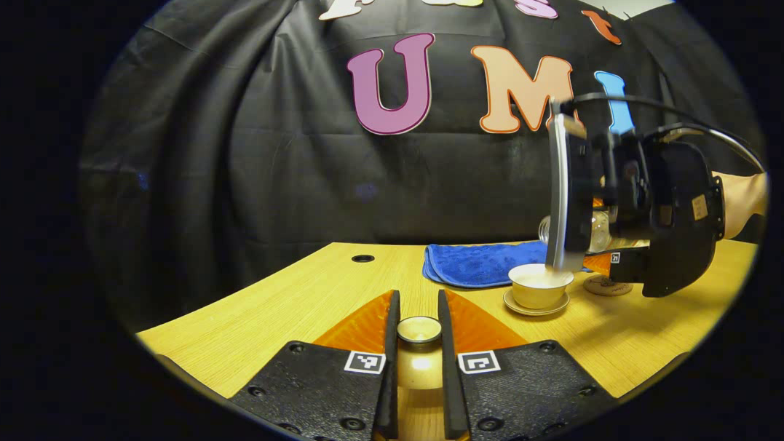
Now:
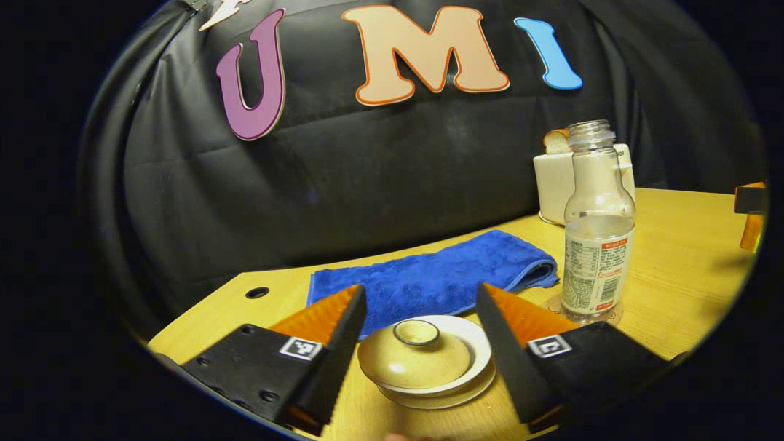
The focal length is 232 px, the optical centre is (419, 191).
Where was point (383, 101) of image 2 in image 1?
[498, 131]
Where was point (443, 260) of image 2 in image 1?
[524, 249]
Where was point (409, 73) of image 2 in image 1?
[517, 112]
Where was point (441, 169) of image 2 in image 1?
[526, 188]
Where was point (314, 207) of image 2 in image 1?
[426, 199]
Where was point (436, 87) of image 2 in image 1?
[534, 127]
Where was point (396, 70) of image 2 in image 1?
[508, 107]
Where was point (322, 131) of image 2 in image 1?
[447, 142]
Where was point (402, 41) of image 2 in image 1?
[515, 84]
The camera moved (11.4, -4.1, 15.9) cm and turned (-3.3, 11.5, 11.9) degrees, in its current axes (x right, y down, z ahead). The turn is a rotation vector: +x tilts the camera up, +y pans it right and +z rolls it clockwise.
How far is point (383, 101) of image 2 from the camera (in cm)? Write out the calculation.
Same point in image 1: (498, 131)
Lens distortion: too large to triangulate
Depth: about 41.8 cm
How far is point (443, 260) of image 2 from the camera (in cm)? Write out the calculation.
Same point in image 1: (524, 249)
Lens distortion: too large to triangulate
Depth: about 32.0 cm
